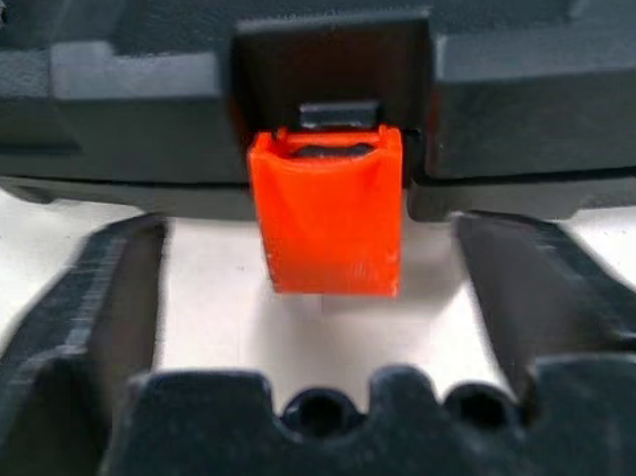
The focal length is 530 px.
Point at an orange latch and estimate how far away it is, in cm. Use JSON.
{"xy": [327, 189], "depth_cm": 9.3}
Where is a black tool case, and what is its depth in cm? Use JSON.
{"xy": [524, 35], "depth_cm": 8.6}
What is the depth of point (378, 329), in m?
0.13
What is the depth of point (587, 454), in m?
0.05
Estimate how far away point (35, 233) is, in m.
0.15
